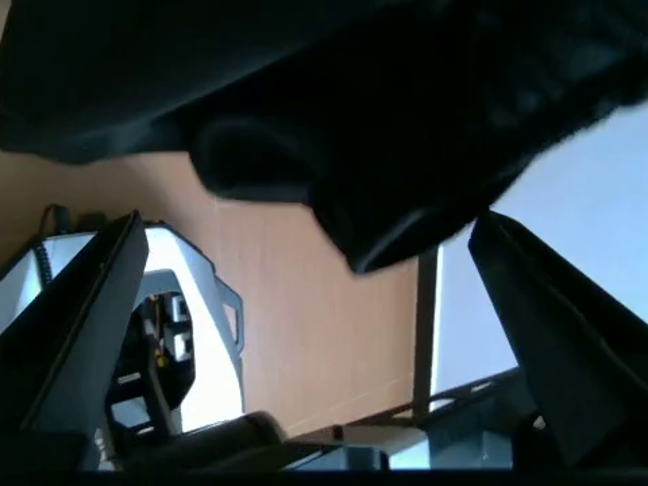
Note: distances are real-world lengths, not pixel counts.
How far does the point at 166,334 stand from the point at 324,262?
0.633 metres

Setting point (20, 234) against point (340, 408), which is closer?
point (20, 234)

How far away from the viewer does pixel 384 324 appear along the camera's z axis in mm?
1776

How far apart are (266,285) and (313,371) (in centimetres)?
40.7

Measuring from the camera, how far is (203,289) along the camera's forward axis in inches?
39.20

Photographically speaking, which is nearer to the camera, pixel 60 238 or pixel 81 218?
pixel 60 238

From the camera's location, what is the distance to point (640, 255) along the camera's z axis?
121.6 cm

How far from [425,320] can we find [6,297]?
151.3 cm

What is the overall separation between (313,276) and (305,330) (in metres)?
0.193

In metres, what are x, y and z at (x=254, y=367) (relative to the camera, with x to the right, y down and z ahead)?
(-0.233, 0.407, 1.429)

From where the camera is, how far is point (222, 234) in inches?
50.24

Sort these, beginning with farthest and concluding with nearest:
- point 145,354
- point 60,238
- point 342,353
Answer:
1. point 342,353
2. point 145,354
3. point 60,238

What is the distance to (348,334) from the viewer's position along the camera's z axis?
1.670 m

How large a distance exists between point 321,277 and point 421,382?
2.514ft

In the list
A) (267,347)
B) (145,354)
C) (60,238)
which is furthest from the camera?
(267,347)

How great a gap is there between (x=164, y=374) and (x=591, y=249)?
119.7cm

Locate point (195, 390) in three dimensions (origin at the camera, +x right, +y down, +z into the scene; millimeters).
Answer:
(-313, 355, 1035)

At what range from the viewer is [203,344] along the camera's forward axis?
1.026 m

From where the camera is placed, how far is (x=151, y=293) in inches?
37.27

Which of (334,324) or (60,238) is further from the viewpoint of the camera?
(334,324)

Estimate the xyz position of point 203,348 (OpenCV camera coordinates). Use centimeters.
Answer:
(-29.0, 25.1, 102.7)

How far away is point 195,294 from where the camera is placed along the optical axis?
0.989 m

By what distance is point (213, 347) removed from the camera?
1.040 m
